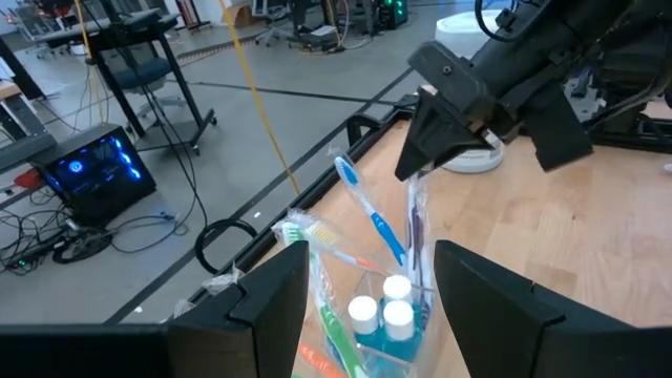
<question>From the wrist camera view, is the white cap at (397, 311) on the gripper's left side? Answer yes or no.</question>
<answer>No</answer>
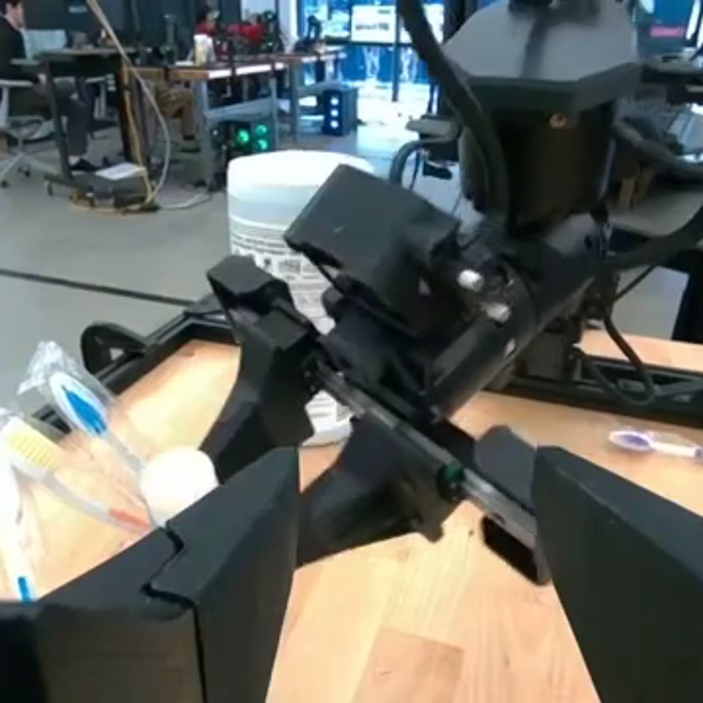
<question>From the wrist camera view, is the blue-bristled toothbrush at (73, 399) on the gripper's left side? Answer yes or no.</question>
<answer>Yes</answer>
